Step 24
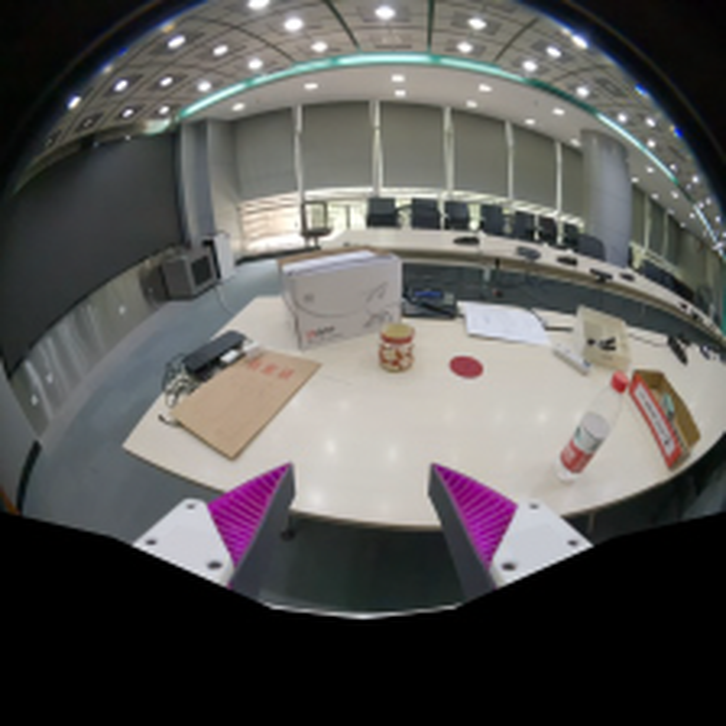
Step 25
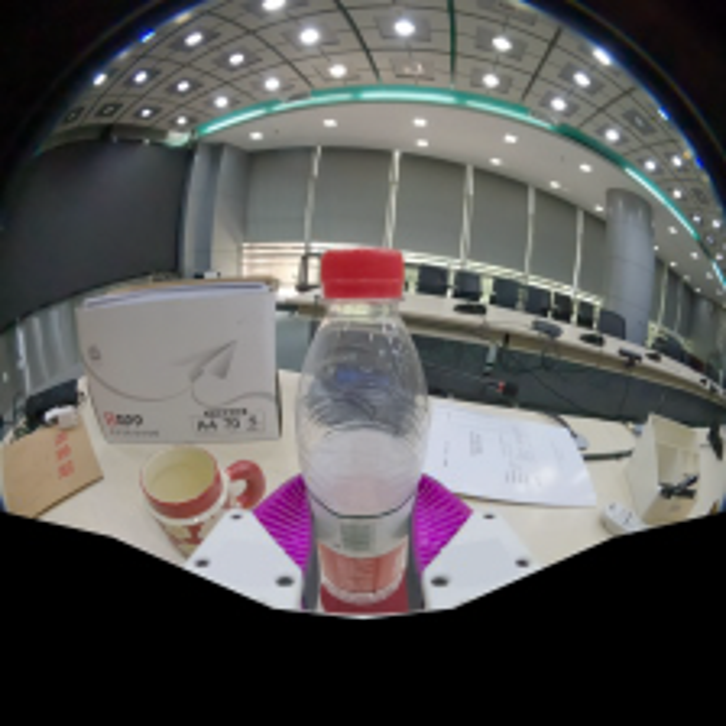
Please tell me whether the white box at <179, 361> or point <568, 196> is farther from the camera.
Point <568, 196>

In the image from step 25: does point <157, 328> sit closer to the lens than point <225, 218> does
Yes

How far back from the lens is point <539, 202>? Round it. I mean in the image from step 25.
12 ft

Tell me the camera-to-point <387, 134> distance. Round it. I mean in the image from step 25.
10 ft

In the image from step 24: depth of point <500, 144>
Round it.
12 ft

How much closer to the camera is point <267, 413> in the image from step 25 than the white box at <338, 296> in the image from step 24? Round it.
1 ft

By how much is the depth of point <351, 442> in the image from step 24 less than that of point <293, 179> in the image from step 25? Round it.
11 ft

